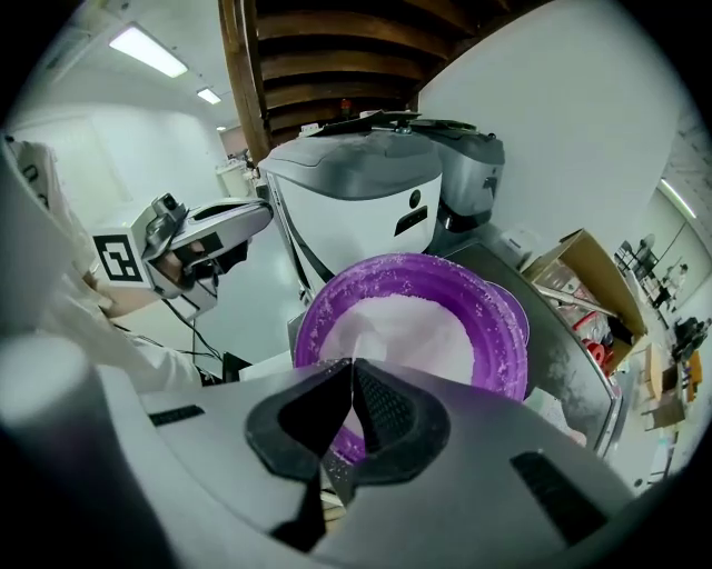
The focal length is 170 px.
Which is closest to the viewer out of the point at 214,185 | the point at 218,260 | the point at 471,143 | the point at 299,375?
the point at 299,375

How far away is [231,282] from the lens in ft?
5.064

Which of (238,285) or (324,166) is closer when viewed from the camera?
(324,166)

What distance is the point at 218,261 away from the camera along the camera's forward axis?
18.5 cm

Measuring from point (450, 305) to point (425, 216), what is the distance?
17.04 inches

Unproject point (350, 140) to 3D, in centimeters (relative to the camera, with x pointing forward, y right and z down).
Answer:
(33.3, -1.0, -32.8)

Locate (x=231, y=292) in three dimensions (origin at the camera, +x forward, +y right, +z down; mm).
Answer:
(1455, -1225, 140)

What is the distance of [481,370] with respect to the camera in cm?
12.5

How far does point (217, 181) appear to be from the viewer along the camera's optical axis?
8.794ft

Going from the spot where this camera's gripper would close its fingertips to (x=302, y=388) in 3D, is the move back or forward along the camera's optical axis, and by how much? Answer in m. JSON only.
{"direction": "back", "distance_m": 0.040}

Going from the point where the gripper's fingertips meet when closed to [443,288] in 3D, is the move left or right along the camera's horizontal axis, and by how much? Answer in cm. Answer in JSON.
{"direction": "right", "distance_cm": 9.4}

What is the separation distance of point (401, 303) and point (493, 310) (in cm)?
8.4

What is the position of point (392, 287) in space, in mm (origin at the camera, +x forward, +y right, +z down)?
(163, 36, 8)

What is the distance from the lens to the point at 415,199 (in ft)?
1.400

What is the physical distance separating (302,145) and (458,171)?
703 millimetres

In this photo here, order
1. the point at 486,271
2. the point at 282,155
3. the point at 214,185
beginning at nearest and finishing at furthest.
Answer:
the point at 486,271
the point at 282,155
the point at 214,185

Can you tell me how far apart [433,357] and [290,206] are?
0.496 meters

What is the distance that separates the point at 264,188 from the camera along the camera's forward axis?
1.828ft

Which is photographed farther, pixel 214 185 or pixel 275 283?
pixel 214 185

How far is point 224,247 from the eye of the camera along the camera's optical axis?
0.454ft

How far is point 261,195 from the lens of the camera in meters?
0.598

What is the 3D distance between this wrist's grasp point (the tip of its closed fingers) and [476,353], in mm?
133

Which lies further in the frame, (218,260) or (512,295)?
(512,295)

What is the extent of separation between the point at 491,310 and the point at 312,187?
387mm

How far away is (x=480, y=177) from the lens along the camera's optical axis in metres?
0.637

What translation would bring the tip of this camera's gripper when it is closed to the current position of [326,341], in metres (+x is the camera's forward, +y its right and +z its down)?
(0.036, -0.018, 0.003)

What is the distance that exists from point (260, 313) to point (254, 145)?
131.2 centimetres
